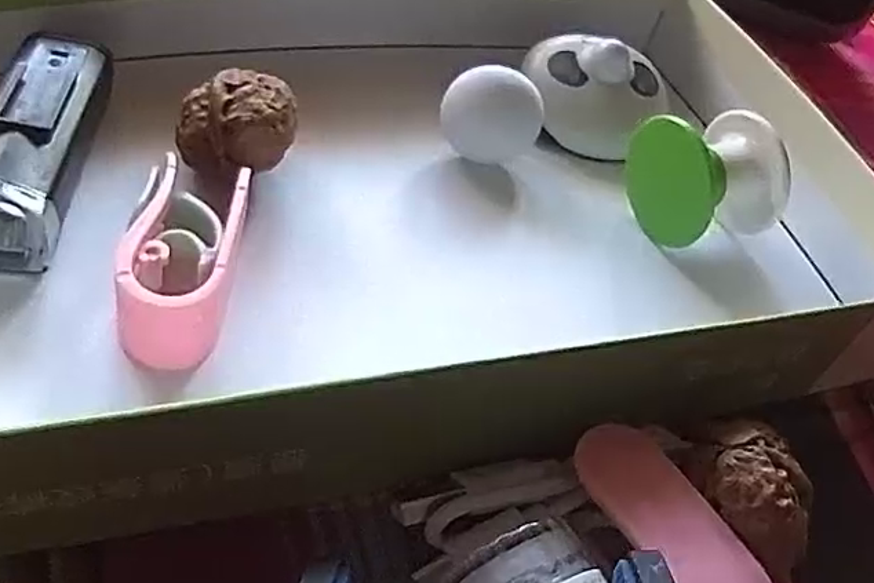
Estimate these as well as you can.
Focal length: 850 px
[INFO] the white ball-headed knob at pixel (x=492, y=110) width estimate (millimetres): 26
[INFO] the white ball-headed knob at pixel (x=492, y=110) camera depth (millimetres): 204
[INFO] closer to camera (the brown wrinkled walnut at pixel (x=240, y=117) vs the pink oblong eraser-like bar at pixel (x=630, y=478)): pink oblong eraser-like bar
